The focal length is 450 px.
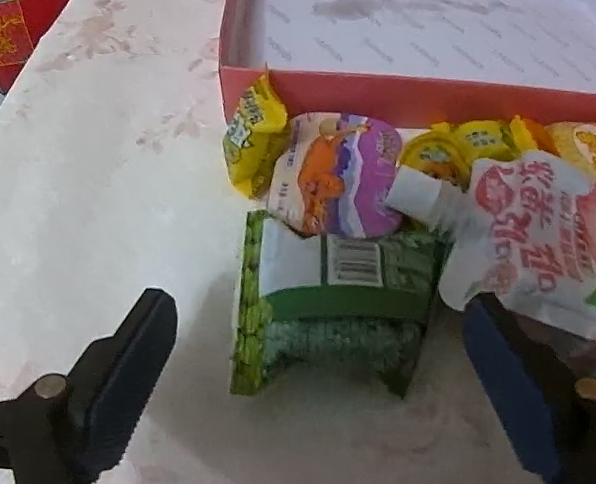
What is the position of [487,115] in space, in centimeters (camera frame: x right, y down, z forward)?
(8.5, -5.5, 17.9)

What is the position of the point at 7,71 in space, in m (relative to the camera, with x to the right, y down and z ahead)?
(-0.283, -0.152, 0.335)

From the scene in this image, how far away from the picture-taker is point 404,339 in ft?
0.388

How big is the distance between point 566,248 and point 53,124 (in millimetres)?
225

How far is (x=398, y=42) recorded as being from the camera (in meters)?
0.226

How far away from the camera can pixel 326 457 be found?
124mm

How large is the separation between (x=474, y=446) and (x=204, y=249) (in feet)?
0.380

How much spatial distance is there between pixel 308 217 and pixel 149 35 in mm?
162

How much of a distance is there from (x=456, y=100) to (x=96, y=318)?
0.166 meters

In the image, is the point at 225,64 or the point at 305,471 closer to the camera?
the point at 305,471

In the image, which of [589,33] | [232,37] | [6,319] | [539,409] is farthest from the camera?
[589,33]

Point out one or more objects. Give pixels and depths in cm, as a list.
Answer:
- shallow pink box [480, 93]: 16.9 cm
- green packet [335, 313]: 11.6 cm

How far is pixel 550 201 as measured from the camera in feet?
0.431

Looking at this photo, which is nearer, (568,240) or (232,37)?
(568,240)

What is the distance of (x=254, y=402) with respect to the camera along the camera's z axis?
5.22 inches

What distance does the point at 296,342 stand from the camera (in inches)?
4.54

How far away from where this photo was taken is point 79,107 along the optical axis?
0.195 metres

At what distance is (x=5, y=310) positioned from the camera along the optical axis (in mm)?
141
